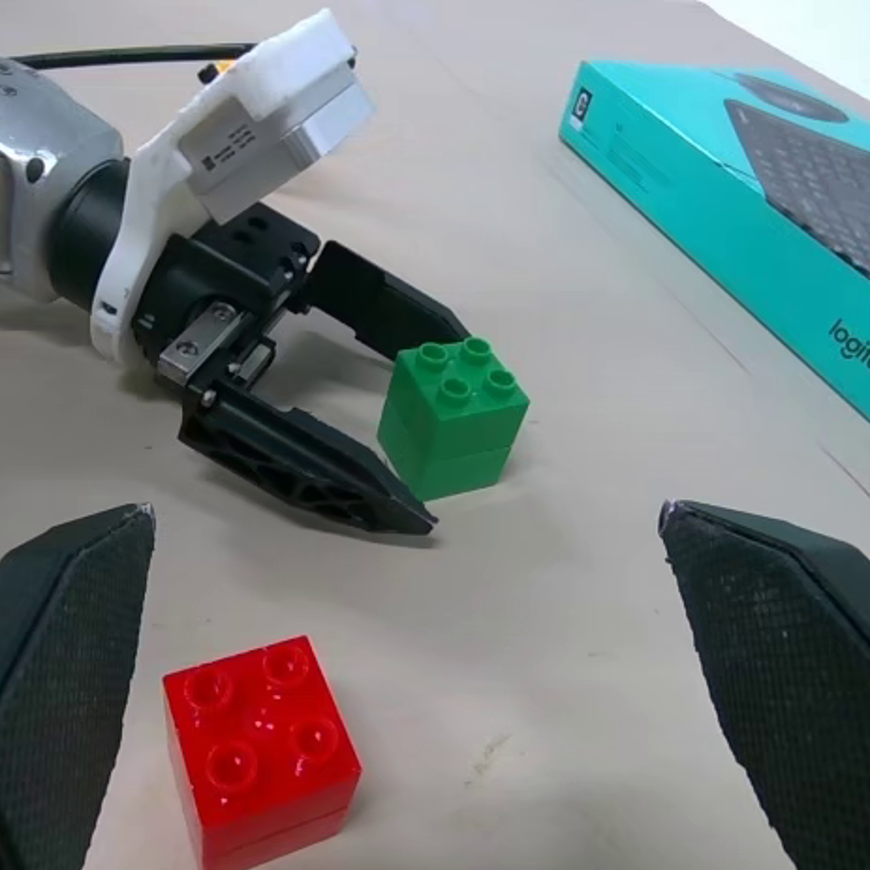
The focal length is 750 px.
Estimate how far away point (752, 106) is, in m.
0.41
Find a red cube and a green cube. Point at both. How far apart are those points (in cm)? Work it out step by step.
Red cube: pixel (262, 754), depth: about 12.9 cm
Green cube: pixel (453, 416), depth: about 20.1 cm
Difference across the image: about 7.6 cm
Depth difference = 20.1 - 12.9 = 7.2 cm
Straight-line distance = sqrt(difference across the image^2 + depth difference^2) = sqrt(7.6^2 + 7.2^2) = 10.5 cm
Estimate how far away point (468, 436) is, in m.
0.21
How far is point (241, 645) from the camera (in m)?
0.18
